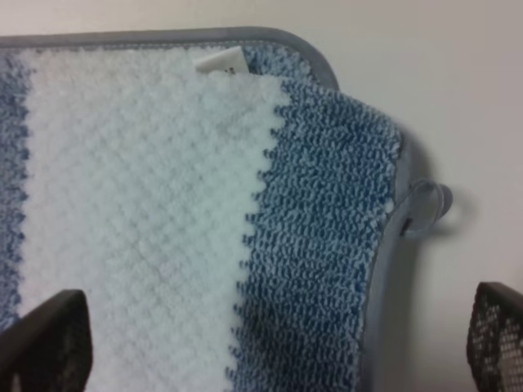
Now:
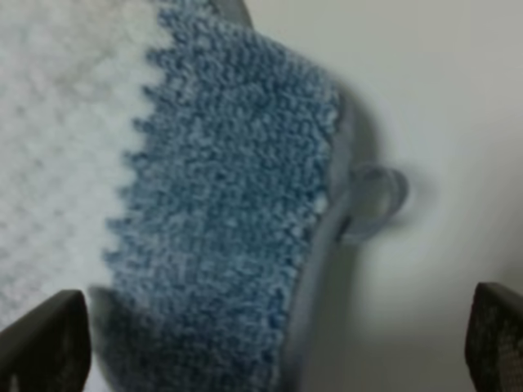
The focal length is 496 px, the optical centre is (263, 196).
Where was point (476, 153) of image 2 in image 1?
[504, 179]
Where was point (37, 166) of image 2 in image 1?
[201, 180]
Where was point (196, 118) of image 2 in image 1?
[304, 148]
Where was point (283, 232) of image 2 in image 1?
[363, 223]
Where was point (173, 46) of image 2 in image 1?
[290, 103]
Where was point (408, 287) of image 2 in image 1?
[456, 284]
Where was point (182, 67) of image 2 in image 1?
[296, 116]
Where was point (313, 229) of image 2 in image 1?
[384, 223]
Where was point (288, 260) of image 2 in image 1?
[368, 244]
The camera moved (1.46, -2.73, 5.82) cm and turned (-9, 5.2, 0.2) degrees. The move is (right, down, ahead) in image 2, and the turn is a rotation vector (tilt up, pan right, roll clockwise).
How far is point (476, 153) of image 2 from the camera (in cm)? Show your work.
Match in image 1: (504, 179)
Lens distortion: small
Without the rotation = (504, 179) rotated by (9, -5.2, -0.2) degrees = (454, 101)
Shift in y = 101 - 153 = -52 px
Pixels from centre = 101 - 196 = -95 px
Depth = (focal length * move down - pixels from centre * move ahead) / shift = (496 * (-2.73) - (-95) * 5.82) / (-52) = (-1354.08 - (-552.9)) / (-52) = -801.18 / (-52) = 15.4 cm
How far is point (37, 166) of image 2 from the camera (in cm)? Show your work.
Match in image 1: (201, 180)
Lens distortion: small
Without the rotation = (201, 180) rotated by (9, -5.2, -0.2) degrees = (153, 100)
Shift in x = 153 - 37 = 116 px
Pixels from centre = 153 - 263 = -110 px
Depth = (focal length * move right - pixels from centre * move ahead) / shift = (496 * 1.46 - (-110) * 5.82) / 116 = (724.16 - (-640.2)) / 116 = 1364.36 / 116 = 11.8 cm
